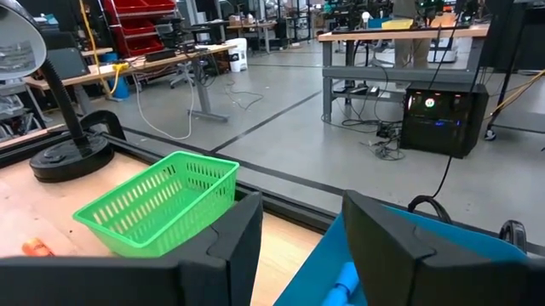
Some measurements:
Prompt: Which way must you shift to be aligned with the green basket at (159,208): left or right?
A. right
B. left
Response: B. left

Prompt: Along the approach vector, what's the offset from the TCP to the orange marker?
A. 2 inches
B. 4 inches
C. 6 inches
Response: C. 6 inches

Prompt: I'm the arm. In my wrist camera, how far is the orange marker above or below where I'm pointing?
A. up by 6 inches
B. down by 6 inches
Response: B. down by 6 inches

Prompt: is the orange marker more right than the gripper fingers
A. Yes
B. No
Response: B. No

